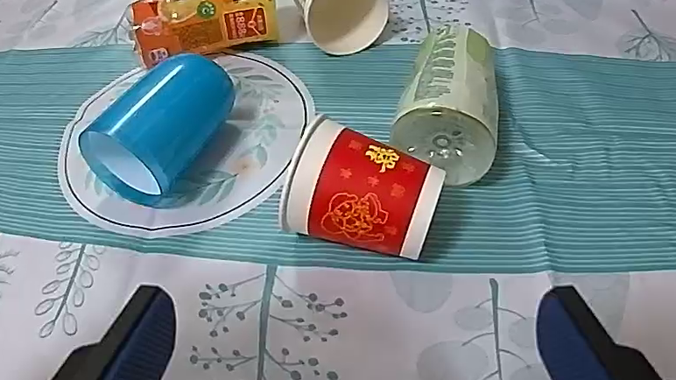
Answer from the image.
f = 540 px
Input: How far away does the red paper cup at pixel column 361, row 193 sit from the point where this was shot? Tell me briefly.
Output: It's roughly 274 millimeters from the lens.
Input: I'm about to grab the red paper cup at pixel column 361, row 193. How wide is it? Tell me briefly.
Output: Somewhere near 77 millimeters.
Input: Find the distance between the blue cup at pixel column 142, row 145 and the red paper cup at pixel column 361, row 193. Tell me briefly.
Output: Roughly 136 millimeters.
